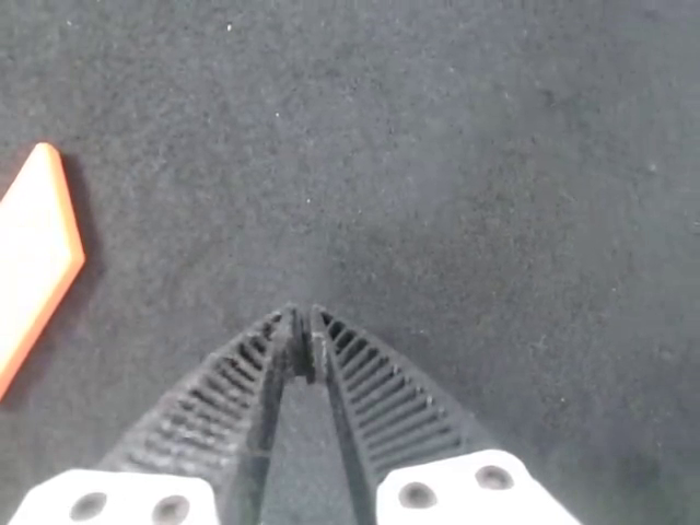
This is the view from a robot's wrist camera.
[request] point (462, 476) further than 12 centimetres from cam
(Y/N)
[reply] N
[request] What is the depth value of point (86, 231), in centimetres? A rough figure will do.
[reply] About 14 centimetres
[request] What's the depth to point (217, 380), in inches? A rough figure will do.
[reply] About 4 inches
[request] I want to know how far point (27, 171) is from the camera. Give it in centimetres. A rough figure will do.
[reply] About 14 centimetres
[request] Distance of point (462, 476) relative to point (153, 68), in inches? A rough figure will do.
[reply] About 5 inches
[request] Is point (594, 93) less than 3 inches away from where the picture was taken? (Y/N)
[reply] N
